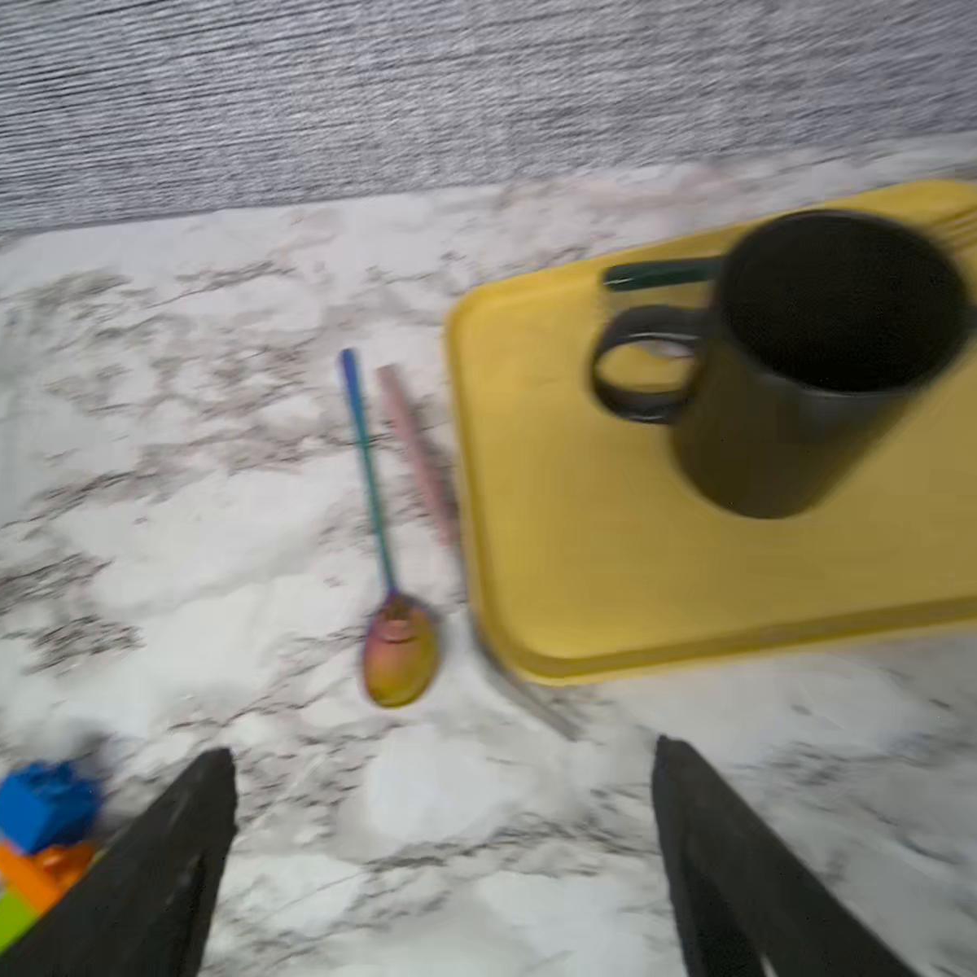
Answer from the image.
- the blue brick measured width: 4.4 cm
